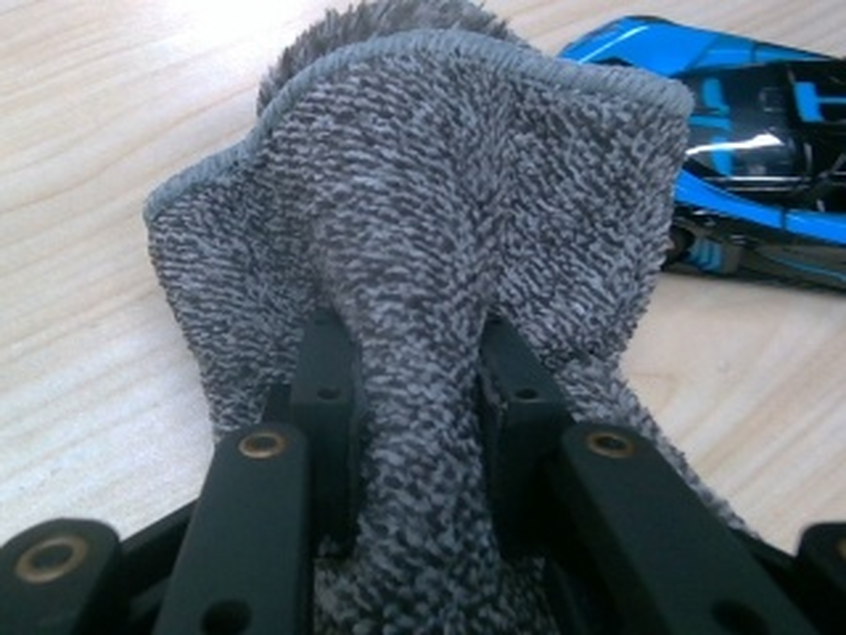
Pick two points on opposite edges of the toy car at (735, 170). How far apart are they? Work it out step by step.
Real size ≈ 6.2 cm
Edge pixels: (720, 274), (755, 41)
Size in the image = √((755 - 720)² + (274 - 41)²) = 236 px
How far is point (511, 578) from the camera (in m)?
0.07
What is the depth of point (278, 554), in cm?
5.2
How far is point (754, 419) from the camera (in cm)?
14.0
